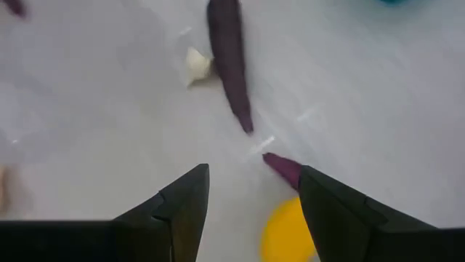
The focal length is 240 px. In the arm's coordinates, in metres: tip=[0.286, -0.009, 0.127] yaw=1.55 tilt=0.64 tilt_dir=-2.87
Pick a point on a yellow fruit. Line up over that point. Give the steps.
Yellow fruit: at (286, 233)
Where the gripper would land: (272, 181)
Error right in the picture ≈ 0.012 m
Error up in the picture ≈ -0.042 m
Picture right, in the arm's axes = (cos(yaw), sin(yaw)) = (cos(1.55), sin(1.55)) = (0.021, 1.000)
Picture up, in the arm's axes = (-sin(yaw), cos(yaw)) = (-1.000, 0.021)
Move = error right × picture right + error up × picture up = 0.012 × (0.021, 1.000) + (-0.042) × (-1.000, 0.021) = (0.042, 0.011) m
Goal = tip + move = (0.286, -0.009) + (0.042, 0.011) = (0.328, 0.002) m
Length of the move = √(0.042² + 0.011²) = 0.043 m
Lined up to begin with (within 0.02 m)? 0.043 ≥ 0.02, so no
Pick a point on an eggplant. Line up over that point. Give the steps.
Eggplant: at (229, 65)
Where the gripper would land: (272, 181)
Error right in the picture ≈ -0.038 m
Error up in the picture ≈ 0.118 m
Picture right, in the arm's axes = (cos(yaw), sin(yaw)) = (cos(1.55), sin(1.55)) = (0.021, 1.000)
Picture up, in the arm's axes = (-sin(yaw), cos(yaw)) = (-1.000, 0.021)
Move = error right × picture right + error up × picture up = -0.038 × (0.021, 1.000) + 0.118 × (-1.000, 0.021) = (-0.119, -0.036) m
Goal = tip + move = (0.286, -0.009) + (-0.119, -0.036) = (0.167, -0.045) m
Length of the move = √((-0.119)² + (-0.036)²) = 0.124 m
Lined up to begin with (within 0.02 m)? 0.124 ≥ 0.02, so no
